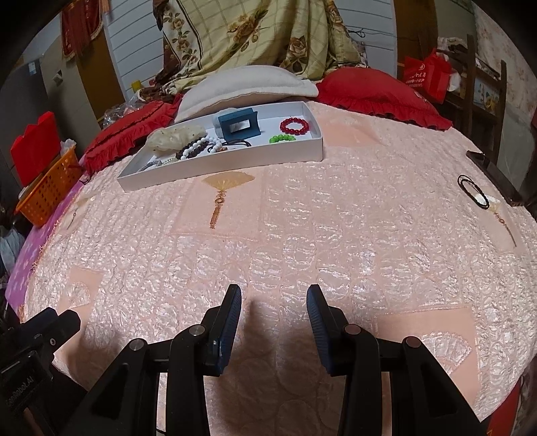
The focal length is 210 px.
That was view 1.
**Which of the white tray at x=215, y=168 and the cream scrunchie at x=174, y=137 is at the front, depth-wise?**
the white tray

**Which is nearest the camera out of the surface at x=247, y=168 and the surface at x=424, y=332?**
the surface at x=424, y=332

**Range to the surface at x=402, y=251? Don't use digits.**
six inches

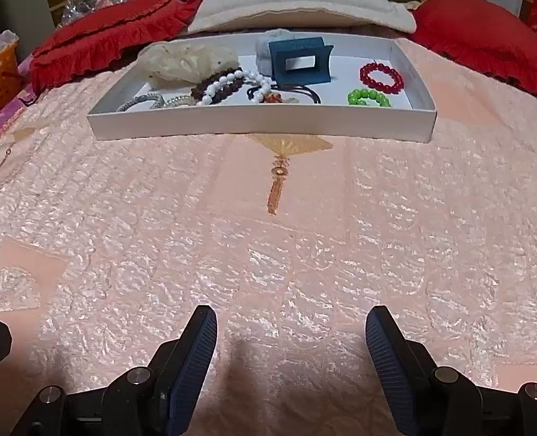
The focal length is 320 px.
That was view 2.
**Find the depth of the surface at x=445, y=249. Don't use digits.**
seven inches

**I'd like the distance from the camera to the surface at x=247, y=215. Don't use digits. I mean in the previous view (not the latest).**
eight inches

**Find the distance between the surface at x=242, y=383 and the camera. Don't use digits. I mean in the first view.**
four inches

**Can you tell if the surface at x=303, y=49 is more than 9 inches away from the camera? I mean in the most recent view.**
yes

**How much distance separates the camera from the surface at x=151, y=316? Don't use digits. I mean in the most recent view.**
seven inches

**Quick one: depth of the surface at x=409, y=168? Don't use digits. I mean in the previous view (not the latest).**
nine inches

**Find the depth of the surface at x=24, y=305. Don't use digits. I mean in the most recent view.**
seven inches

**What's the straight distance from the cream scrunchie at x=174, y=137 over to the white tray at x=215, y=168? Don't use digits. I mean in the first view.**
six inches

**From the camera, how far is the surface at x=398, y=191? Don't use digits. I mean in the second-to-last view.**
eight inches

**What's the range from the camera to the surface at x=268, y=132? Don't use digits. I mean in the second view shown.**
eleven inches

